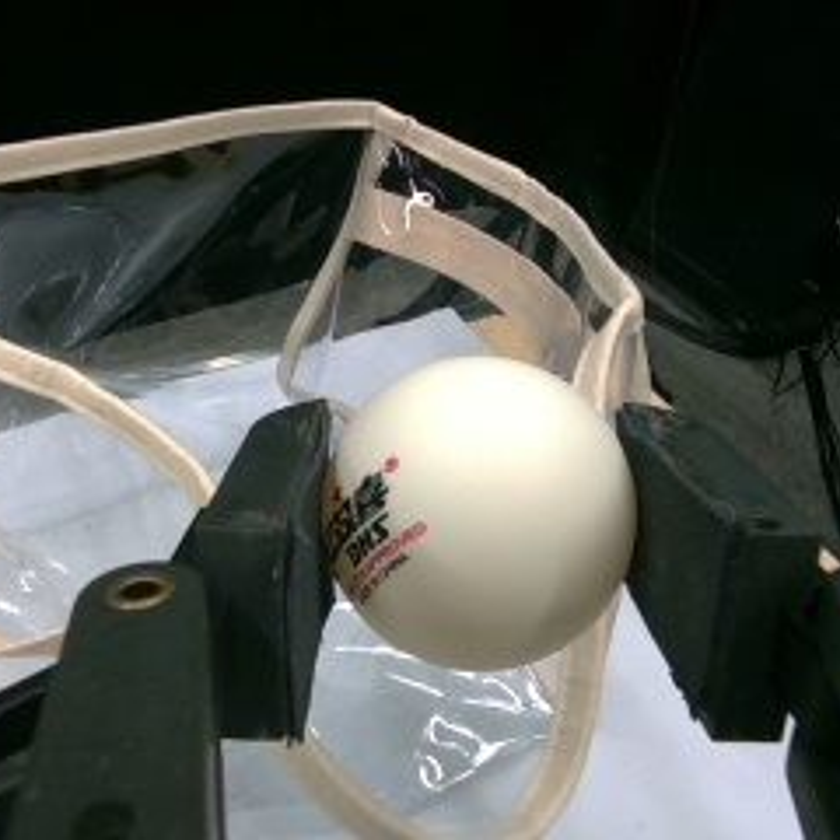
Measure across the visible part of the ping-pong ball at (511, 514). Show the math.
Real span ≈ 3.7 cm
Edges: (327, 514), (635, 514)
Span in the image = 635 - 327 = 308 px
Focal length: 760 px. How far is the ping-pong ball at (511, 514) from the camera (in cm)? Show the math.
Depth = focal length * real span / span in the image = 760 * 3.7 / 308 = 9.1 cm
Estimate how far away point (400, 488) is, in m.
0.09
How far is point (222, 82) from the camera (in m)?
1.07
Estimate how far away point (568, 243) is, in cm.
26.5
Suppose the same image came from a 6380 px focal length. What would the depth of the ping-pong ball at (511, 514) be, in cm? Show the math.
Depth = focal length * real span / span in the image = 6380 * 3.7 / 308 = 76.6 cm
